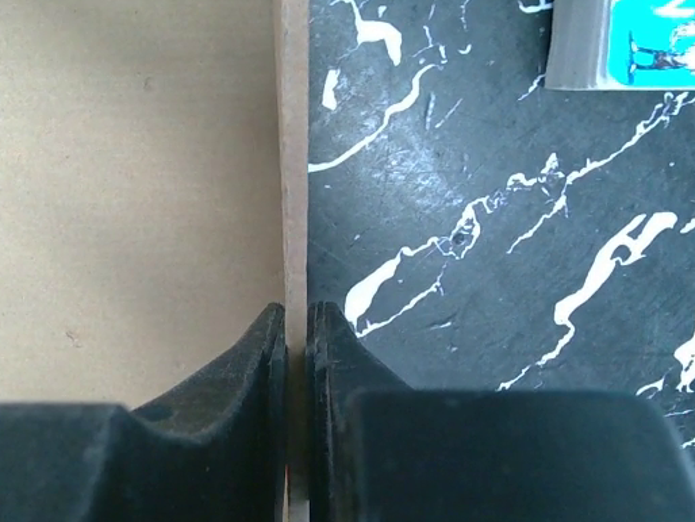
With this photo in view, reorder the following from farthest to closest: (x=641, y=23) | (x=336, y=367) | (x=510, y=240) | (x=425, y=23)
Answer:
(x=510, y=240), (x=425, y=23), (x=641, y=23), (x=336, y=367)

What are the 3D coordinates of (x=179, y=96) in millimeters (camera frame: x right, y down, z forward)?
(-45, -44, 140)

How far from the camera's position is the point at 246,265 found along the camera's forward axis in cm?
15.8

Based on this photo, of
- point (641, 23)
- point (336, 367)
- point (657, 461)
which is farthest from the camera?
point (641, 23)

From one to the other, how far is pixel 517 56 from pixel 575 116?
0.027 m

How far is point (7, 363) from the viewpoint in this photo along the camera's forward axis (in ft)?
0.519

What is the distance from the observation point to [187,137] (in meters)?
0.144

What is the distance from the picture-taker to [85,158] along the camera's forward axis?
5.62 inches

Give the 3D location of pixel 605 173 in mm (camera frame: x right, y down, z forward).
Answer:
(83, -28, 173)

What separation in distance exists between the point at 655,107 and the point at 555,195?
1.60 inches

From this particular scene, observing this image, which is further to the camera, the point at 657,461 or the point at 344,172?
the point at 344,172

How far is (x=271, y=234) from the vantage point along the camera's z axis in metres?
0.156

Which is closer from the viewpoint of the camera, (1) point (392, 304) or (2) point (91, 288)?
(2) point (91, 288)

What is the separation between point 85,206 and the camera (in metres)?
0.147

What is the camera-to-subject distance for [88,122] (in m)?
0.140

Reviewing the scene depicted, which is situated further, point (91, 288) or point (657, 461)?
point (91, 288)

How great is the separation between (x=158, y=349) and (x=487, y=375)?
0.368 ft

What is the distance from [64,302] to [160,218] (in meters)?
0.039

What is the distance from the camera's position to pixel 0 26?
12.9 centimetres

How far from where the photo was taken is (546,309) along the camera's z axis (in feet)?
0.608

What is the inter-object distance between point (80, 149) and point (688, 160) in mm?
187

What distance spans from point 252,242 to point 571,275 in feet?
0.353

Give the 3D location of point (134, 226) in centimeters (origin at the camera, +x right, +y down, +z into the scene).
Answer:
(-6.1, -1.0, 15.0)
